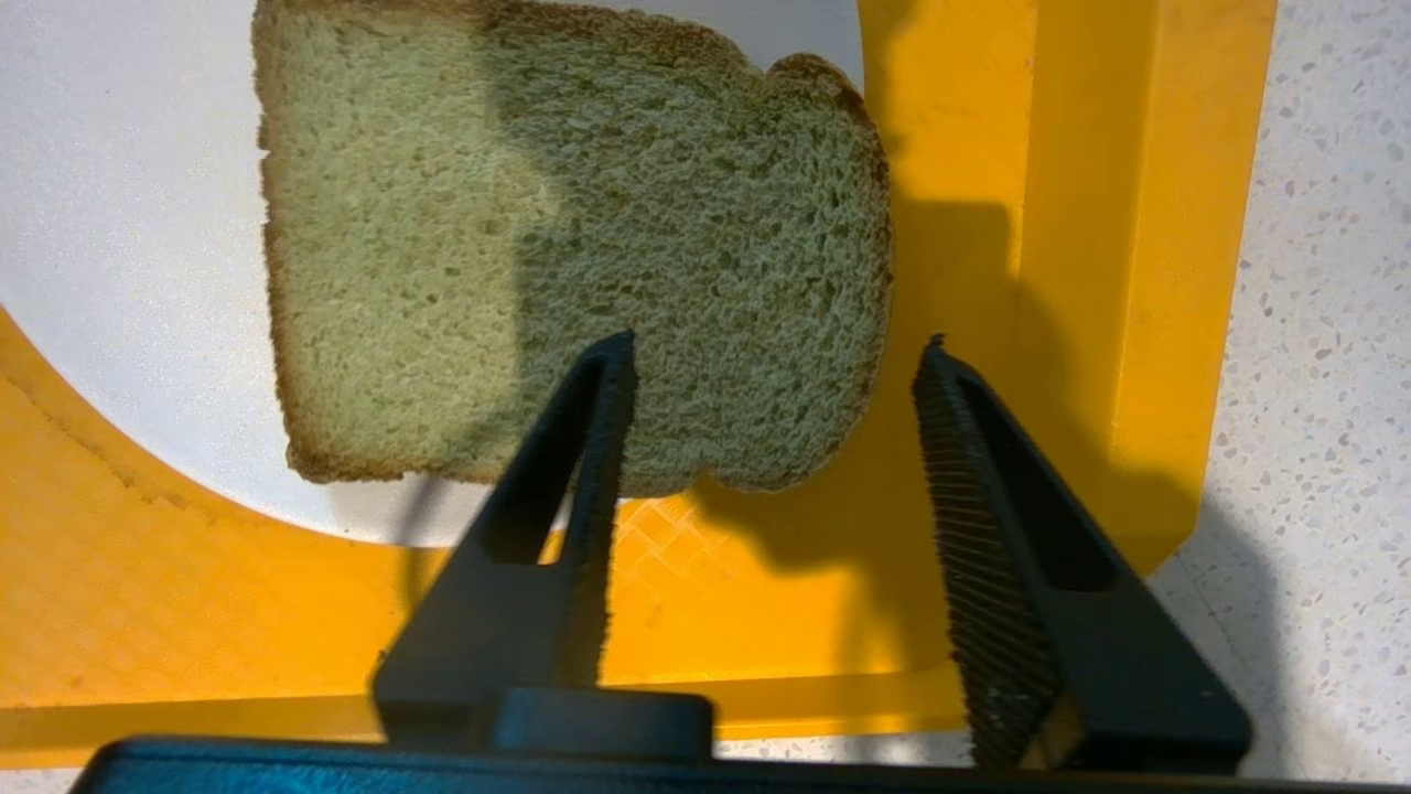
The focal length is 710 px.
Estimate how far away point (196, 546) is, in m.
0.20
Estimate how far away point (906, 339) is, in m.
0.19
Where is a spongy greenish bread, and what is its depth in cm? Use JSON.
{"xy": [572, 254], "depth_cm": 14.9}
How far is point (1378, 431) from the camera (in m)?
0.20
